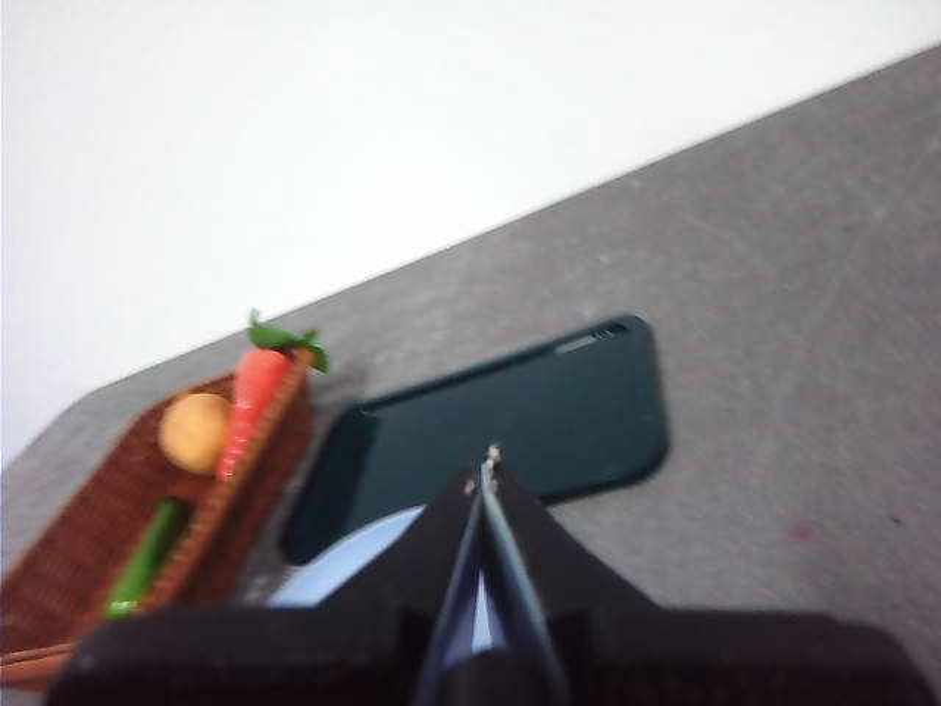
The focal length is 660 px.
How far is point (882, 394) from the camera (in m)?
0.333
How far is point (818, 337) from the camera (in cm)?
38.6
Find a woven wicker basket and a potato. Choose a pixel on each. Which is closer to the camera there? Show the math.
Woven wicker basket: at (53, 594), depth ~ 47.8 cm
Potato: at (194, 422), depth ~ 52.8 cm
Depths: 47.8 < 52.8
Answer: woven wicker basket
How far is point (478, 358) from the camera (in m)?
0.546
